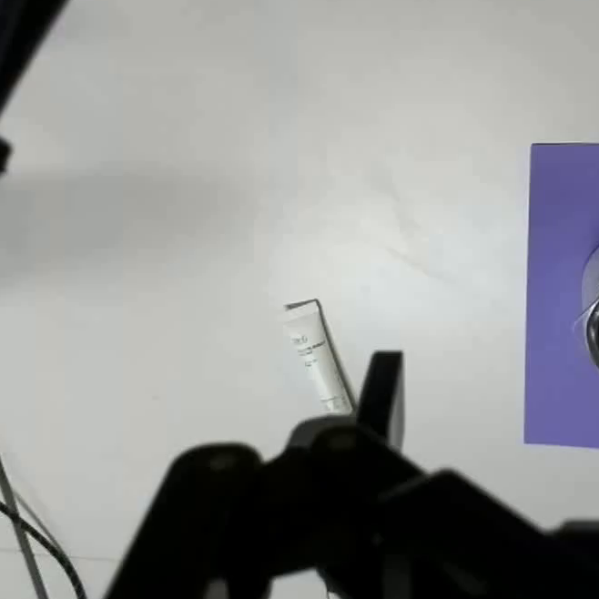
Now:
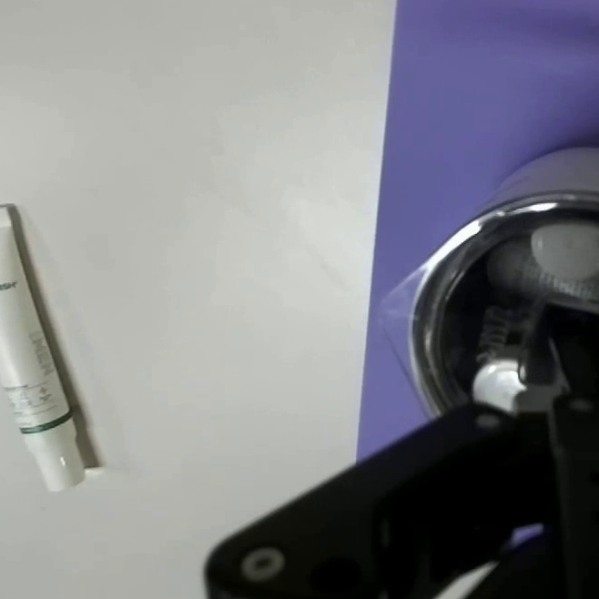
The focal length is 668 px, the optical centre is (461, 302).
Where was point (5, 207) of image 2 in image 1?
[313, 301]
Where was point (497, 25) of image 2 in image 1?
[580, 180]
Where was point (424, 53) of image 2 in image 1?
[545, 197]
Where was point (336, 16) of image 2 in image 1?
[497, 185]
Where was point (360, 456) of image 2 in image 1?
[525, 404]
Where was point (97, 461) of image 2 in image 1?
hidden
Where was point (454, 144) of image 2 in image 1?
[564, 237]
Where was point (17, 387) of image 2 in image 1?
[329, 399]
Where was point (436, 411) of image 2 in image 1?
[597, 364]
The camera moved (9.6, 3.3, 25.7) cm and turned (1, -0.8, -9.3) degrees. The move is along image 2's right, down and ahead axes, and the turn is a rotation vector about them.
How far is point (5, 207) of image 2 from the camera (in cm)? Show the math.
In image 1: (313, 301)
Lens distortion: small
Corrected for the turn = (313, 301) rotated by (-1, 0.8, 9.3) degrees = (324, 290)
Parallax in x = 324 - 5 = 319 px
Pixels from centre = 324 - 461 = -137 px
Depth = (focal length × move right - pixels from centre × move ahead) / parallax = (668 × 9.6 - (-137) × 25.7) / 319 = (6412.8 - (-3520.9)) / 319 = 9933.7 / 319 = 31.1 cm
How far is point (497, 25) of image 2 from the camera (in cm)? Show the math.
In image 1: (580, 180)
Lens distortion: small
Corrected for the turn = (580, 180) rotated by (-1, 0.8, 9.3) degrees = (606, 213)
Parallax in y = 213 - 25 = 188 px
Pixels from centre = 213 - 302 = -89 px
Depth = (focal length × move down - pixels from centre × move ahead) / parallax = (668 × 3.3 - (-89) × 25.7) / 188 = (2204.4 - (-2287.3)) / 188 = 4491.7 / 188 = 23.9 cm
